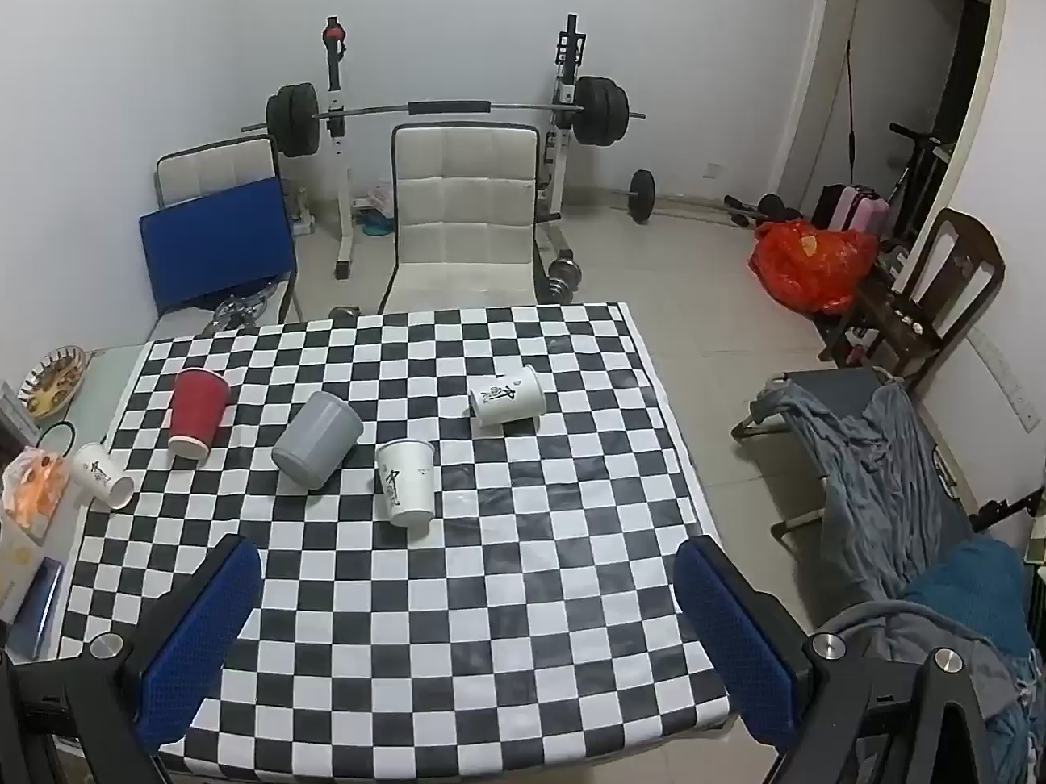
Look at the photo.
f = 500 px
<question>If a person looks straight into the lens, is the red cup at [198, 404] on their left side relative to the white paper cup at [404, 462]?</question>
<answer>no</answer>
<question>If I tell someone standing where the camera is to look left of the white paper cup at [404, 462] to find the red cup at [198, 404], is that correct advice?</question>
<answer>yes</answer>
